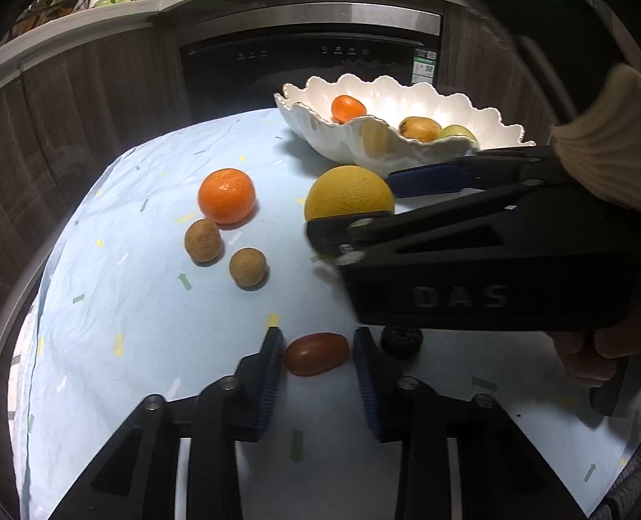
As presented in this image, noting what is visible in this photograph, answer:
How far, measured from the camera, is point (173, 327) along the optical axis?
12.7 centimetres

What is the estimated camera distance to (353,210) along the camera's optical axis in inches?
5.25

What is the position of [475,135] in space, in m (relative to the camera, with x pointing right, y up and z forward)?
(0.207, 0.169, 0.274)

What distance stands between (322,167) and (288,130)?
0.382 feet

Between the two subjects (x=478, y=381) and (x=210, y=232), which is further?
(x=210, y=232)

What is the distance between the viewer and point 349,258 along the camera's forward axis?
0.224 ft

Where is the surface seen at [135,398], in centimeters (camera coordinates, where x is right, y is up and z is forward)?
(-9.6, -7.1, 9.5)

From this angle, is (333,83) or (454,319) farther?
(333,83)

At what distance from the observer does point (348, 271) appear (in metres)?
0.07

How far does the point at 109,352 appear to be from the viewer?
0.360 ft

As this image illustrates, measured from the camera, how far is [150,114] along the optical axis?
0.46m

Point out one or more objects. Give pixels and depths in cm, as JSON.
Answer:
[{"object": "small red oval fruit", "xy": [316, 353], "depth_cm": 10.9}, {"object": "orange mandarin", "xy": [227, 195], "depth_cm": 16.9}, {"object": "oven", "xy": [313, 62], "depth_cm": 42.8}, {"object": "dark wrinkled fruit", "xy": [401, 341], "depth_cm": 11.3}]

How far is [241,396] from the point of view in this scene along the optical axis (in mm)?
73

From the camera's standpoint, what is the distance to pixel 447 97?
30.1 cm

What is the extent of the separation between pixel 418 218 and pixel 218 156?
0.877 feet

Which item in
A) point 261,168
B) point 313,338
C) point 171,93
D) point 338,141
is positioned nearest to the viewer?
point 313,338

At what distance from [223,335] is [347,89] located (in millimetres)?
361

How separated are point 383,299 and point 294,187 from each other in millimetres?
176
